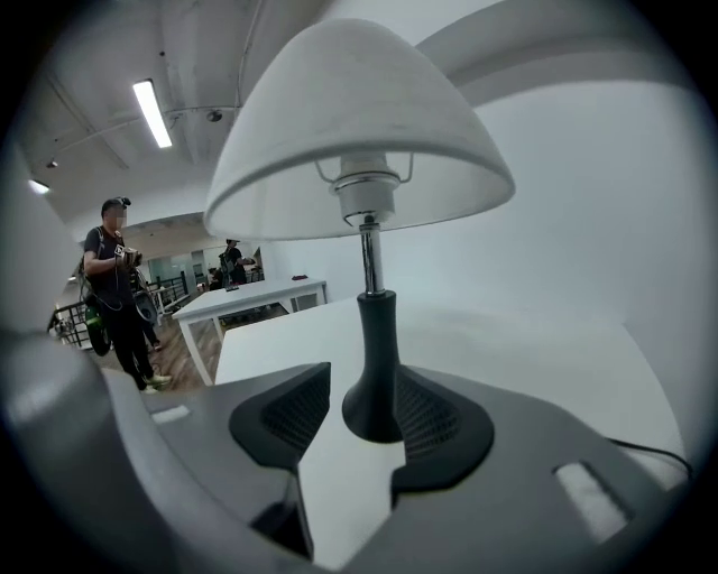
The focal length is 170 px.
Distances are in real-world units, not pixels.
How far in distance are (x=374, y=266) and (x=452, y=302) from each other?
0.420m

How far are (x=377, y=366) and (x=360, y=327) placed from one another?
23.8cm

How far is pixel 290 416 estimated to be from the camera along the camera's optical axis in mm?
63

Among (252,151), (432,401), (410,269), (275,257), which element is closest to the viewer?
(252,151)

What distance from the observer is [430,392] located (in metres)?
0.069

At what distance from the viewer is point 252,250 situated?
133.24 inches

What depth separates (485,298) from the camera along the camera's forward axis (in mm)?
385

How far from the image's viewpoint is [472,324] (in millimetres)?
317

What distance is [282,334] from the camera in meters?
0.370

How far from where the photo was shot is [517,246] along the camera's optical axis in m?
0.302

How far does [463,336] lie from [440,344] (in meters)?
0.054

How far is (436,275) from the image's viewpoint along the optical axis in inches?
19.50

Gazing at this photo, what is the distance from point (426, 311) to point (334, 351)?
265 mm

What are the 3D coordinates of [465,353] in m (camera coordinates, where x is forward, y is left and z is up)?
(0.232, -0.162, -0.113)

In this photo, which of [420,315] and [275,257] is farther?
[275,257]

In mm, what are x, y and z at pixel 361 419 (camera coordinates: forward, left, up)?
(137, 1, -132)

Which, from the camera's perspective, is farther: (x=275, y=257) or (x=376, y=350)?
(x=275, y=257)

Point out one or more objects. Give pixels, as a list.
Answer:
- lamp (361, 158)
